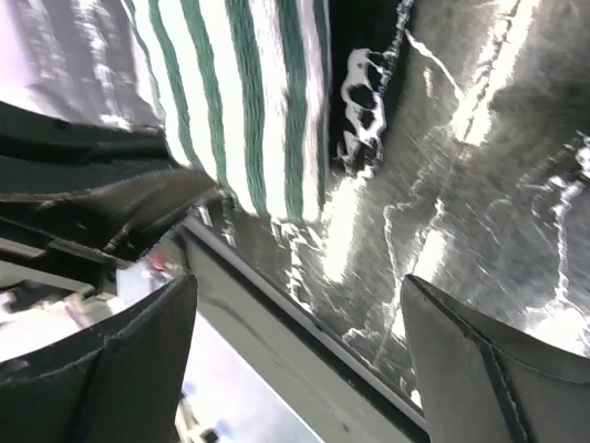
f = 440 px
Distance of the point at x=295, y=216 from camera < 390 mm? Return a boolean.
True
Let me know how far beyond the point at x=527, y=37 the point at x=34, y=12 sits along the viewing direction.
Roughly 333 mm
The point at x=54, y=100 further away than the point at x=368, y=144? Return a boolean.
True
Which is the far one, the point at x=105, y=400 or the point at x=492, y=138?
The point at x=492, y=138
Calculate the distance from the point at x=527, y=37 to the point at x=295, y=216.
Roughly 116 mm
